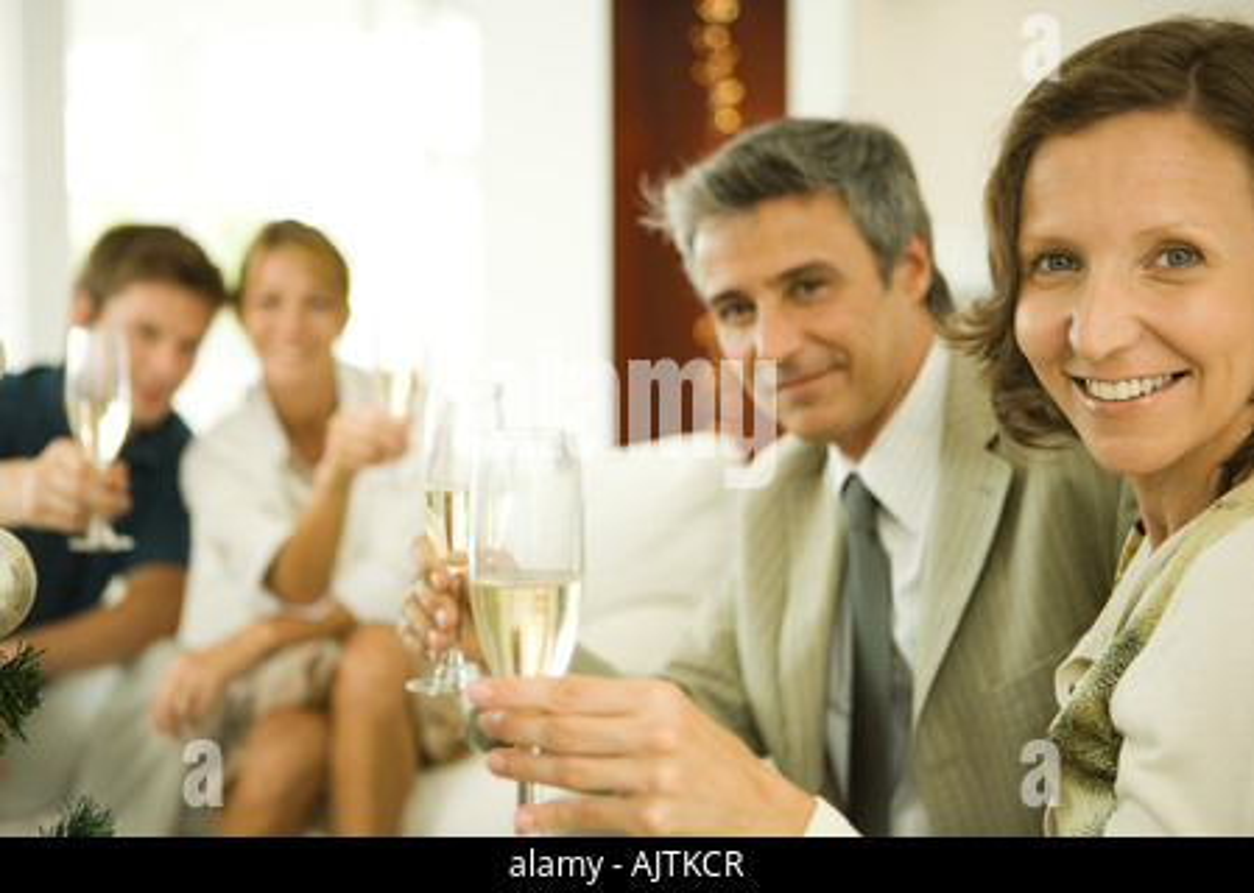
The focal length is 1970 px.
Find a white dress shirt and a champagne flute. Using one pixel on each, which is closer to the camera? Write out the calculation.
White dress shirt: at (906, 556), depth ≈ 144.1 cm
Champagne flute: at (526, 553), depth ≈ 99.9 cm
Comparison: 99.9 < 144.1
Closer to the camera: champagne flute
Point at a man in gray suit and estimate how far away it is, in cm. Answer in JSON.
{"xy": [780, 606], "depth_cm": 147.6}
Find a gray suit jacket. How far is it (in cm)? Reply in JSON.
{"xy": [970, 612], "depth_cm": 132.1}
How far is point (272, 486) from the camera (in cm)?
186.9
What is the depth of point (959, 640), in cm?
132.0
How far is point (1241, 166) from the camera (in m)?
1.065
